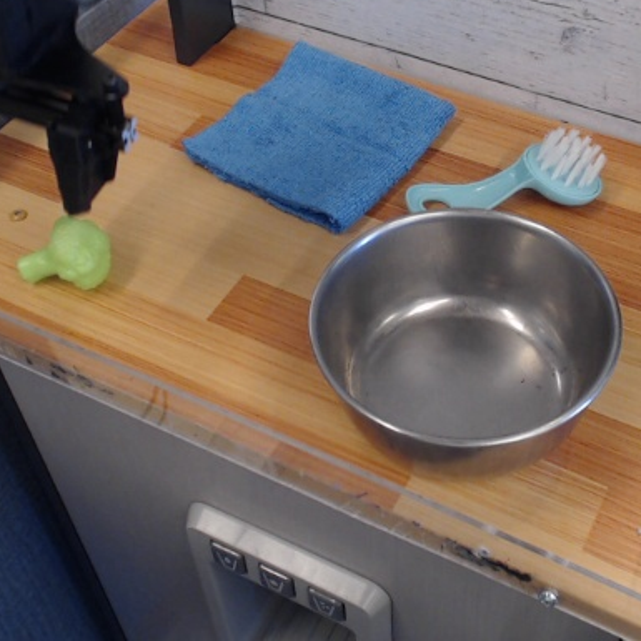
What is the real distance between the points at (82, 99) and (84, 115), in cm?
0.7
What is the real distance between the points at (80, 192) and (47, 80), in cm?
4.9
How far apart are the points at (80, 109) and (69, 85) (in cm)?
1.1
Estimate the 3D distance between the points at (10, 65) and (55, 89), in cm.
1.7
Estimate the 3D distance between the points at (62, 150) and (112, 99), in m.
0.032
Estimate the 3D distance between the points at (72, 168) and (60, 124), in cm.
2.0
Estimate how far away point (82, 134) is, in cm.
37.3
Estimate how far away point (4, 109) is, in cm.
39.0
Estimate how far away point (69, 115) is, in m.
0.377
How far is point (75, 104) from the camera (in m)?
0.376
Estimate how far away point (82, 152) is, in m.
0.379
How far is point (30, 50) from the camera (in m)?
0.371
